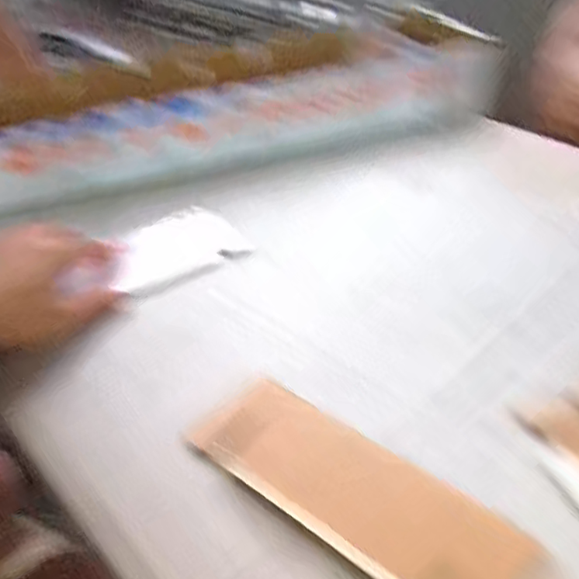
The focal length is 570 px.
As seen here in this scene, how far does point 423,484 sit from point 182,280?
25.8 centimetres

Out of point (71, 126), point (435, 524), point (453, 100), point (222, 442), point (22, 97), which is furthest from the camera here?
point (22, 97)

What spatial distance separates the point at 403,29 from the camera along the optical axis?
94.1 centimetres

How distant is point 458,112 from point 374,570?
0.55m

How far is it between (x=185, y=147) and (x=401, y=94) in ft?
0.83

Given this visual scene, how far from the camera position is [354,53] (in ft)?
2.75

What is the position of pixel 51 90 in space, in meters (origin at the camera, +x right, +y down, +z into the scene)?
(-0.403, -0.334, 0.953)

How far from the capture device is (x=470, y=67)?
687 mm

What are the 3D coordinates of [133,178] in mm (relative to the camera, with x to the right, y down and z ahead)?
(-168, -118, 608)

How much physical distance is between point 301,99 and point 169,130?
5.97 inches

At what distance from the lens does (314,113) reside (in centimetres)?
66.0

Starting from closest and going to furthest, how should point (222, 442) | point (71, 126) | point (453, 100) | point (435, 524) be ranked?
1. point (435, 524)
2. point (222, 442)
3. point (71, 126)
4. point (453, 100)

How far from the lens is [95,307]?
45.3cm

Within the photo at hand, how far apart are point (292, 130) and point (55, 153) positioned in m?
0.26

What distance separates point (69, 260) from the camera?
45.0 centimetres

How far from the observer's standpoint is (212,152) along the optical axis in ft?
2.06

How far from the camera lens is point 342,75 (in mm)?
653

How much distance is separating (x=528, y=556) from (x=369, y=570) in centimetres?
8.3

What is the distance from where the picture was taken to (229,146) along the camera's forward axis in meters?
0.63

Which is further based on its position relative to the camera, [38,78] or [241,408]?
[38,78]

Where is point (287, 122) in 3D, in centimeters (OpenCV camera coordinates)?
(-0.5, -18.4, 65.2)

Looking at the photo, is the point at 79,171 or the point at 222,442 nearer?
the point at 222,442

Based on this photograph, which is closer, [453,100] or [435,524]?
[435,524]
